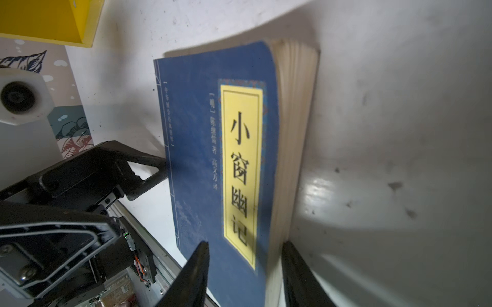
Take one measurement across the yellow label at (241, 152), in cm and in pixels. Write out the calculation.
Actual span ≈ 9.0 cm
Endpoints: (241, 86), (241, 254)
Span in pixels = 254 − 86 = 168 px
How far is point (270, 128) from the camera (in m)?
0.069
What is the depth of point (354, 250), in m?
0.075
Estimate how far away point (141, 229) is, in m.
0.344
